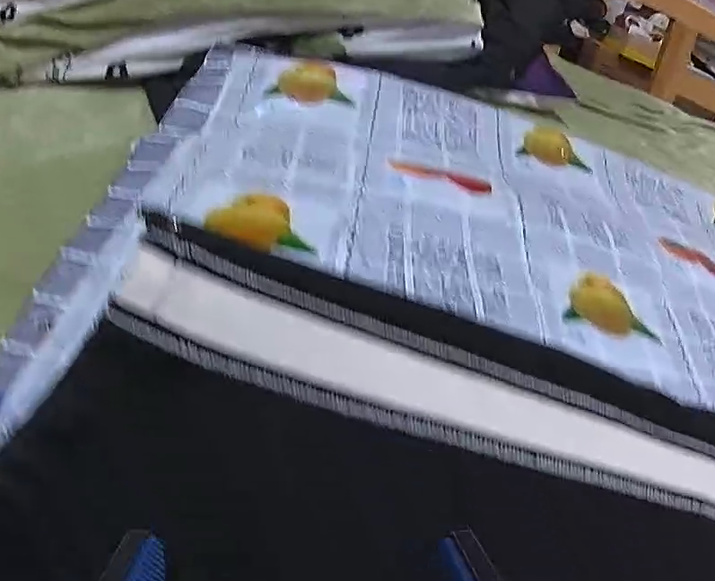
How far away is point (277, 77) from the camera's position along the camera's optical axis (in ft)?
1.687

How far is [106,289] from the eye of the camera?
0.931 ft

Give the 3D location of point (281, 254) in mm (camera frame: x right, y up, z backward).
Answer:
(-45, 22, -332)

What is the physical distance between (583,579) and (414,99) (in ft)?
1.524

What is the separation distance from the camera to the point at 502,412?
248 mm

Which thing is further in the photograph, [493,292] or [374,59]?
[374,59]

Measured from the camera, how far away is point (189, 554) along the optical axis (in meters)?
0.171

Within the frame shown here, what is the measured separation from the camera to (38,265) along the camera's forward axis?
29.7 centimetres

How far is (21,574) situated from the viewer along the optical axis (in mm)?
147

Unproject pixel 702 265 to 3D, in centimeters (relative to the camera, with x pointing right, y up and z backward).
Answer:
(32.1, 3.9, -44.4)

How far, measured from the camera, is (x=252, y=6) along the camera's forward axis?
0.520 m

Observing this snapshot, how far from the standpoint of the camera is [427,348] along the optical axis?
26.5 cm

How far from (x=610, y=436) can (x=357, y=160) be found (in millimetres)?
284

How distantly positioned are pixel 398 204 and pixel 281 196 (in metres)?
0.083

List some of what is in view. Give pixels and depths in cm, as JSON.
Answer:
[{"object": "fruit-printed mat", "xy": [532, 210], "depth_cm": 42.7}]

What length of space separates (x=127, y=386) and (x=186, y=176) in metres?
0.206

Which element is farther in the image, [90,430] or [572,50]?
[572,50]

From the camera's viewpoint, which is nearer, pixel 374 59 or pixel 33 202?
pixel 33 202
